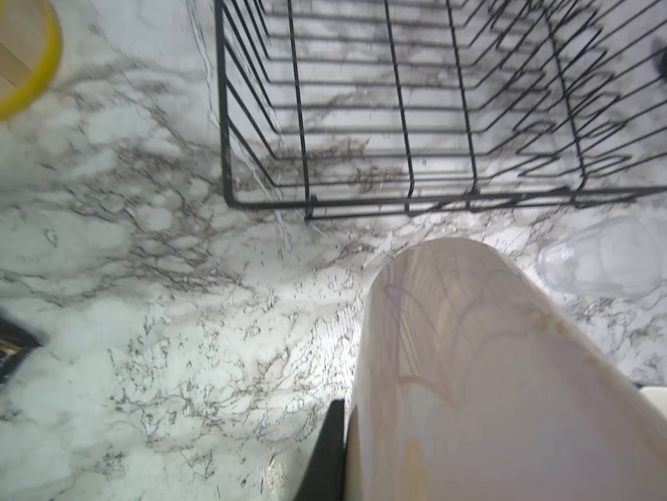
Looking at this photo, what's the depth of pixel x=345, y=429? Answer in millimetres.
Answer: 78 mm.
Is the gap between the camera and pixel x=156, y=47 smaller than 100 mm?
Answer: No.
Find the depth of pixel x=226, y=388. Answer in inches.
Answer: 9.8 in.
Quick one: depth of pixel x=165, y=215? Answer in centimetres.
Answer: 26.7 cm.
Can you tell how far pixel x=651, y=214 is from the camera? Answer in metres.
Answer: 0.352 m.
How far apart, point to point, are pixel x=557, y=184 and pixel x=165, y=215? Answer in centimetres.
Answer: 44.2 cm.
